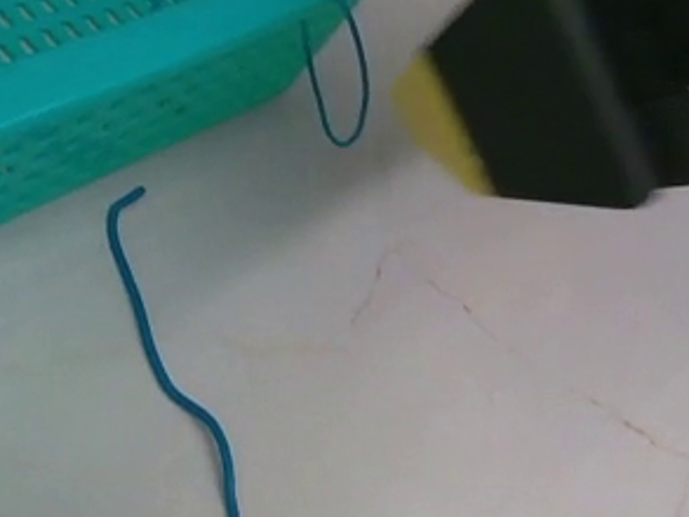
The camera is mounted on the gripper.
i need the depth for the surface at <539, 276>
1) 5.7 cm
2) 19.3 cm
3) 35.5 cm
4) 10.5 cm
3)

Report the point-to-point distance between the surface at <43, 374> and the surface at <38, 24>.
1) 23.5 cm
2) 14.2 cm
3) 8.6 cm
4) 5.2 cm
2)

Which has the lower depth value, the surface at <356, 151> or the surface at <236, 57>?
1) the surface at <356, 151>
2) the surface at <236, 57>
2)

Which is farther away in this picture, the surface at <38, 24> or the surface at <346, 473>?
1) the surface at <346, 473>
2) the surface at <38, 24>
2)

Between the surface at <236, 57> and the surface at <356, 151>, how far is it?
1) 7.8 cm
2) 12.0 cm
1)

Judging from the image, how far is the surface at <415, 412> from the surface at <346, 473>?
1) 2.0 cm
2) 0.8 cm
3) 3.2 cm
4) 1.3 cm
3)

